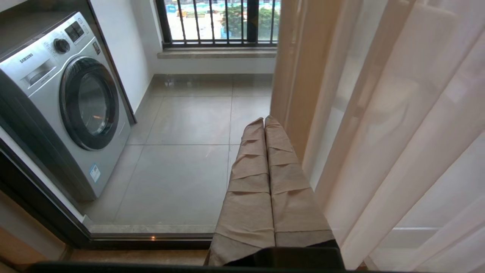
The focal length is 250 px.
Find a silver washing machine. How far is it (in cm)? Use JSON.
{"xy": [56, 67], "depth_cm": 102.2}
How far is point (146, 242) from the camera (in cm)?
117.4
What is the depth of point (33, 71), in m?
0.920
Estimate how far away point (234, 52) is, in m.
2.111
